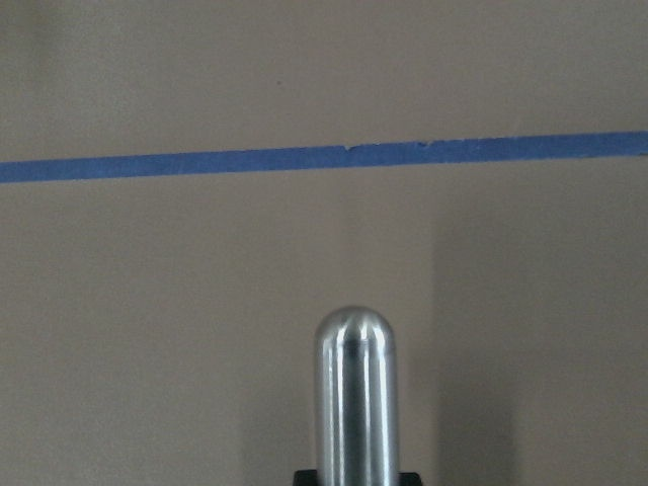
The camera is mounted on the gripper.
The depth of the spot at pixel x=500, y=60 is 19.7 centimetres.
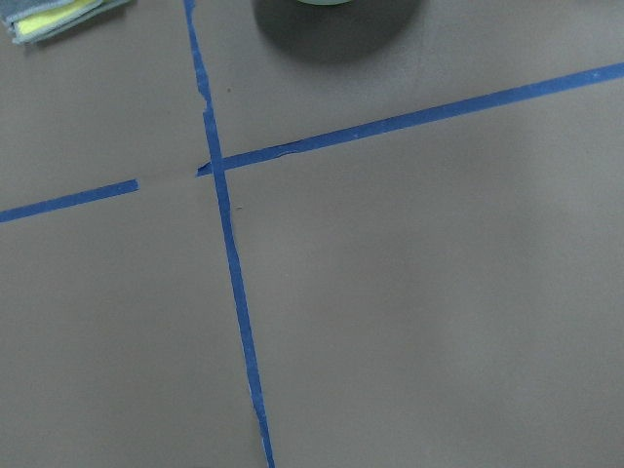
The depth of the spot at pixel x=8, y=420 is 40.2 centimetres.
